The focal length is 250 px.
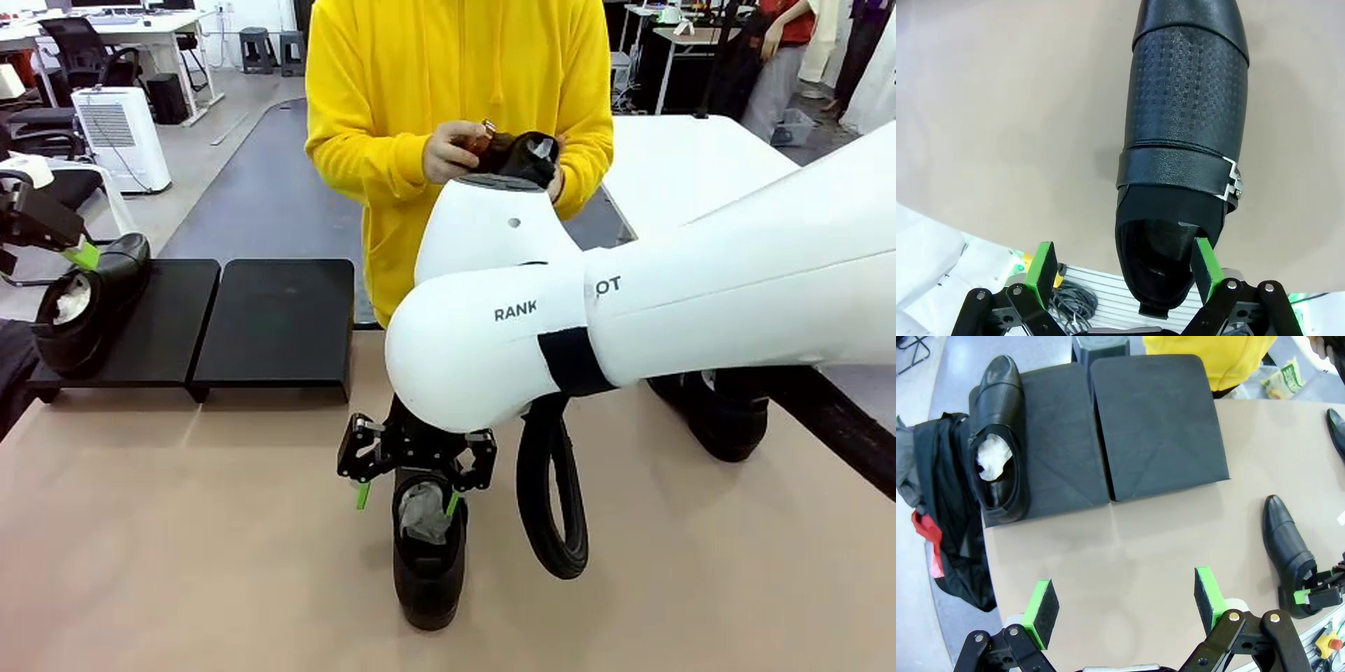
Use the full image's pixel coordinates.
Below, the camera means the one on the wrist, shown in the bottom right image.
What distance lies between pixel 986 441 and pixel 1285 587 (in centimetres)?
58.6

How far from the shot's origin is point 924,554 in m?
1.249

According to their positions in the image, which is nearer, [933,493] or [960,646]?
[933,493]

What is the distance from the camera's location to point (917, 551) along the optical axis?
1.244 meters

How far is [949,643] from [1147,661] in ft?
4.750

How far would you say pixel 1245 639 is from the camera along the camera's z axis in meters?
0.086

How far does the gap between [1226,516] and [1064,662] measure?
42.8 cm

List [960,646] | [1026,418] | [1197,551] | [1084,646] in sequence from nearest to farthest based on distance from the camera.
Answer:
[1026,418]
[1084,646]
[1197,551]
[960,646]

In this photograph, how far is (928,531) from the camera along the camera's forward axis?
2.308 ft

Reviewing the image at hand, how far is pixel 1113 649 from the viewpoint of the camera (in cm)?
42.3

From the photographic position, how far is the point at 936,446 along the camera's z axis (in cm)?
61.0

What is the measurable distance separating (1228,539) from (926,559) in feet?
5.432

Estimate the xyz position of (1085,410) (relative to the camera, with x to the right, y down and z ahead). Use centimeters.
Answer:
(-6.1, -16.1, 39.3)

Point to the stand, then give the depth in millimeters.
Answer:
(1162, 427), 414 millimeters

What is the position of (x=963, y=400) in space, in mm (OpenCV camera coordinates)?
(-1159, -788, 1480)

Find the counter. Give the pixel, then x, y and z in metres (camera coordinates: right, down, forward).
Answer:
(1127,567), at (0.010, 0.107, 0.454)

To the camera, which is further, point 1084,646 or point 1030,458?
point 1084,646

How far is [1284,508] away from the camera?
0.464 metres

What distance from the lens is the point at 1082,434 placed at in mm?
396
